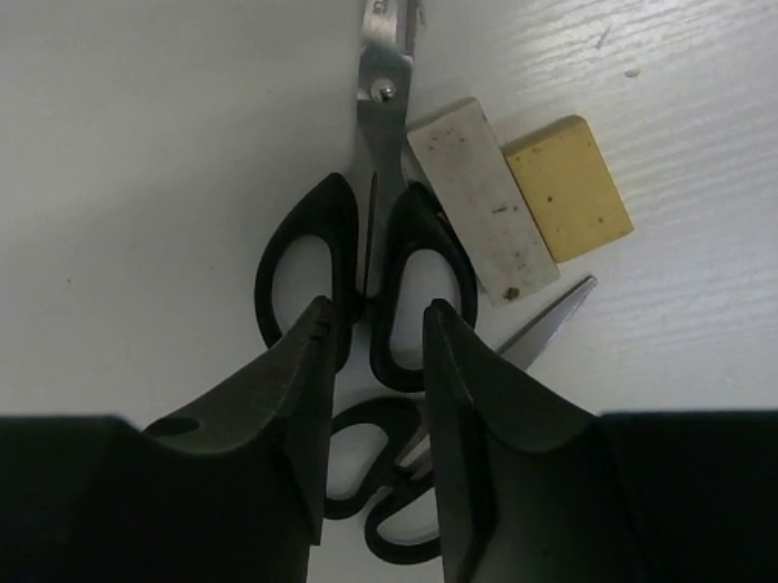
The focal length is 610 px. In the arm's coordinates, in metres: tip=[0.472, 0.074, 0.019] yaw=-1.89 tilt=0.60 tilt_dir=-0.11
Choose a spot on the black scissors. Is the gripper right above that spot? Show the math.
Black scissors: pixel (407, 223)
Spot straight below the gripper: (392, 273)
Gap right in the image ≈ 0.004 m
Gap up in the image ≈ 0.015 m
Image right, in the arm's axes = (cos(yaw), sin(yaw)) = (cos(-1.89), sin(-1.89)) = (-0.314, -0.949)
Image up, in the arm's axes = (-sin(yaw), cos(yaw)) = (0.949, -0.314)
Move = gap right × image right + gap up × image up = 0.004 × (-0.314, -0.949) + 0.015 × (0.949, -0.314) = (0.013, -0.009) m
Target = tip + move = (0.472, 0.074) + (0.013, -0.009) = (0.485, 0.065) m
Length of the move = √(0.013² + (-0.009)²) = 0.016 m
Lined up (within 0.02 m)? 0.016 < 0.02, so yes
